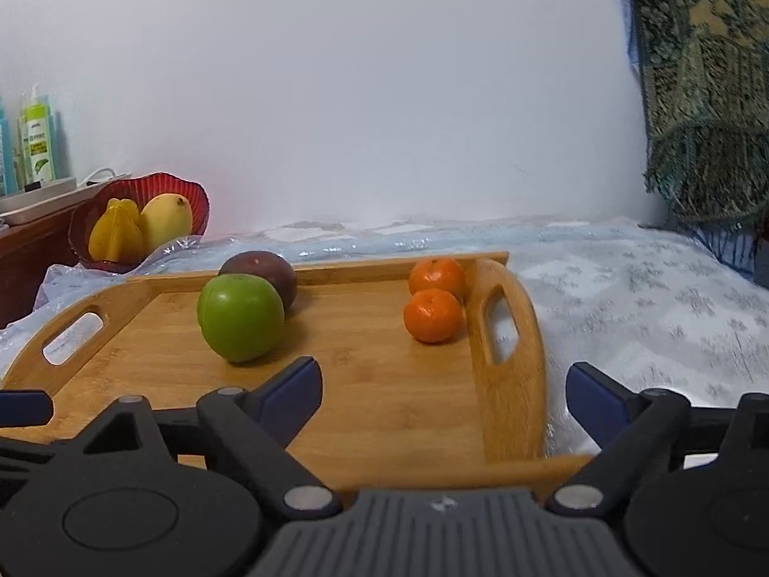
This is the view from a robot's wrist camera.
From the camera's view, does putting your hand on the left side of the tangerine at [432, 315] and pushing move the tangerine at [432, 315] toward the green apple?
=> no
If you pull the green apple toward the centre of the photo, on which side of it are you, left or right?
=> right
